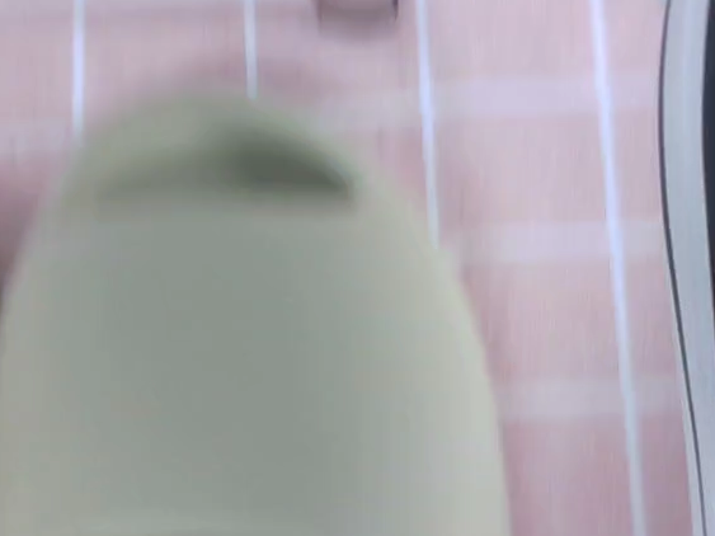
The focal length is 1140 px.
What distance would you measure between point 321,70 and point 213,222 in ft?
0.237

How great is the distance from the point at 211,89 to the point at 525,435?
12.6 centimetres

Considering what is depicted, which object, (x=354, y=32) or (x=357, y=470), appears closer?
(x=357, y=470)

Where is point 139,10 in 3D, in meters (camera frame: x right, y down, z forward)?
(-0.060, -0.071, 0.326)

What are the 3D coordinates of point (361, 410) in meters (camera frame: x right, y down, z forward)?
(0.001, 0.029, 0.232)

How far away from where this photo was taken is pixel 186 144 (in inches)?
11.36

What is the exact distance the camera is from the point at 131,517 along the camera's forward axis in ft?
0.692

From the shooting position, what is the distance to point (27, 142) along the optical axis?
322 mm

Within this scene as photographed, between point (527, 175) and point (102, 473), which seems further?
point (527, 175)

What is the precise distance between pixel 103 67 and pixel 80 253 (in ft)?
0.269

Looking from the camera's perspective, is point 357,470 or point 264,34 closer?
point 357,470

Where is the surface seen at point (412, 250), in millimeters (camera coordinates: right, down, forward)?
(13, -4, 268)

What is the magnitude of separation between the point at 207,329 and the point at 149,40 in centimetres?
11.8

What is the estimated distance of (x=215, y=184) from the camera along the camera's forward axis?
10.81 inches

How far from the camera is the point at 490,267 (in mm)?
295

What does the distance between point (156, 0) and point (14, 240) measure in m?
0.077

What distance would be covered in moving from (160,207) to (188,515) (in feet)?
0.270

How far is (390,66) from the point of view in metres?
0.312

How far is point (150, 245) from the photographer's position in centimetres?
25.7

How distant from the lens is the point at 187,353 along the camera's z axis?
23.3 centimetres

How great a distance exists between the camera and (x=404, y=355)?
24.8 cm
